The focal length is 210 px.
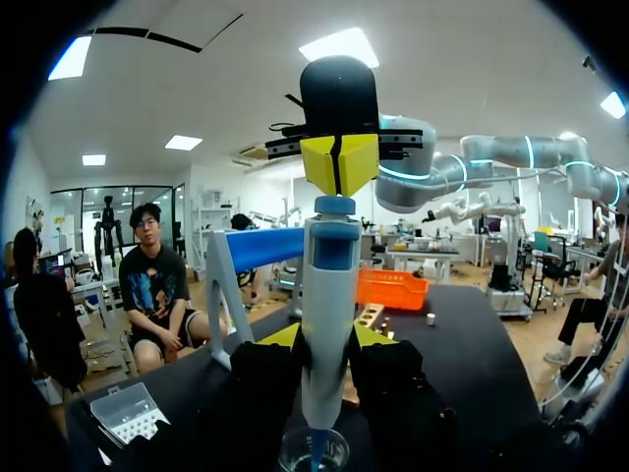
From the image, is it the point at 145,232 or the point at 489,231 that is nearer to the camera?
the point at 145,232

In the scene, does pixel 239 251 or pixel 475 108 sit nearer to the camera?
pixel 239 251

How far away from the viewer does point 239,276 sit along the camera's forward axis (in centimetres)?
218.6

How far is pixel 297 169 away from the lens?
5394 mm

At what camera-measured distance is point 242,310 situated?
0.975 feet

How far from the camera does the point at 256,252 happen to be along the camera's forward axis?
0.357 metres

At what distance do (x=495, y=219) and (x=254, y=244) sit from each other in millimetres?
5719

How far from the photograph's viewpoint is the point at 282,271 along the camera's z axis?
3062 mm

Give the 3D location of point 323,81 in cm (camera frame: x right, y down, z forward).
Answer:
(0.0, -14.6, 14.2)

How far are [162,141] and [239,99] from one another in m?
1.818

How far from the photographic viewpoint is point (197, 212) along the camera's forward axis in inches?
159.56

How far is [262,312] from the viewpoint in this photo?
2.339 meters

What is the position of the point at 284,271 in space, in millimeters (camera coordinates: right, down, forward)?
(-587, 379, 3034)

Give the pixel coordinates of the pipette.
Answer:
(330, 304)

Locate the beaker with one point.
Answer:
[308,449]

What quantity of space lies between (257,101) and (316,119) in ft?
8.930

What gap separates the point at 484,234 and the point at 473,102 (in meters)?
3.025

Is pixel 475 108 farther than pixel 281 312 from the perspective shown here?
Yes

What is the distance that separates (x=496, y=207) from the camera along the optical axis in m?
1.556
